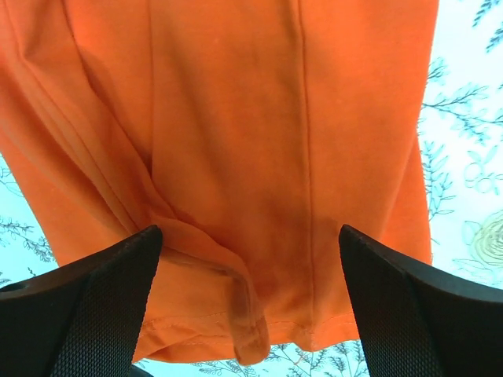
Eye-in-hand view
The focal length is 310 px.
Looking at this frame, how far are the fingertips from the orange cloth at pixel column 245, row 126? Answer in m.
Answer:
0.050
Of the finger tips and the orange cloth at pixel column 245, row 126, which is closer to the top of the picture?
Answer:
the orange cloth at pixel column 245, row 126
